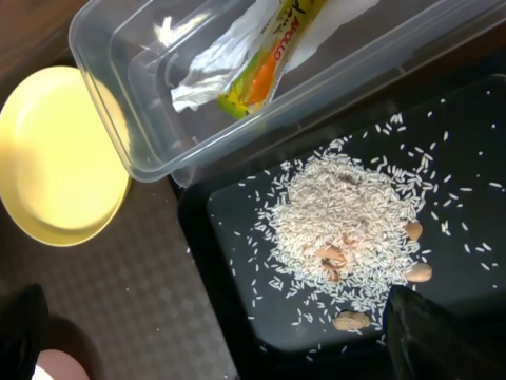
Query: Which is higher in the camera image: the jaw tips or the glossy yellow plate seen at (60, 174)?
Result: In the camera image, the glossy yellow plate seen at (60, 174) appears higher than the jaw tips.
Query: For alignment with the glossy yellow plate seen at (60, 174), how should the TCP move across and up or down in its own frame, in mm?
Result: It's 166 millimeters left and 70 millimeters down.
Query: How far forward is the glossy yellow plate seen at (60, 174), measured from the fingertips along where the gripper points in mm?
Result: Approximately 273 millimeters.
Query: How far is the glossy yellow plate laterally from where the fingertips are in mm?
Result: Best guess: 166 millimeters left.
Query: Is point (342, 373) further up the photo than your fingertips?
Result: No.
